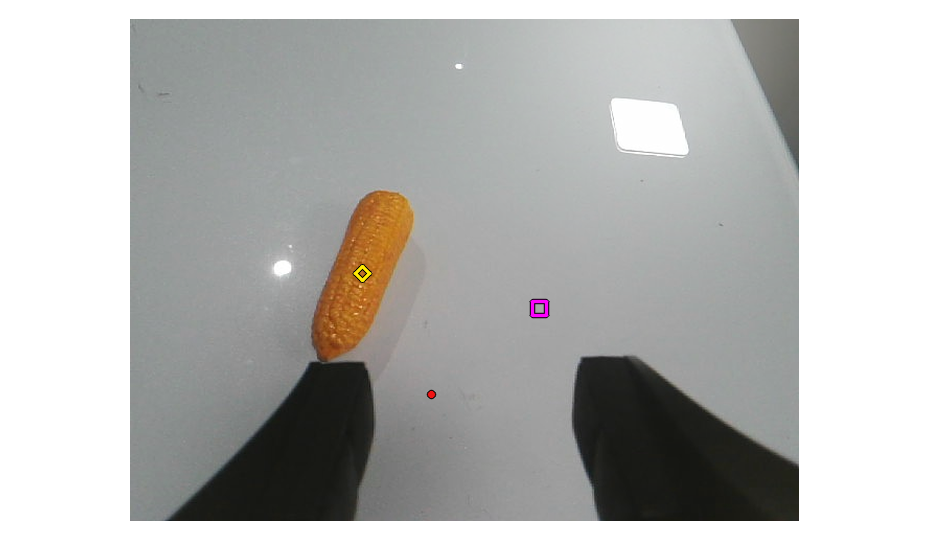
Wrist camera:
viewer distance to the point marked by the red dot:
13.8in
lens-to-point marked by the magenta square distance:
15.6in
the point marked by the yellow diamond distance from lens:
13.7in
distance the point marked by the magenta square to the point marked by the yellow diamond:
5.5in
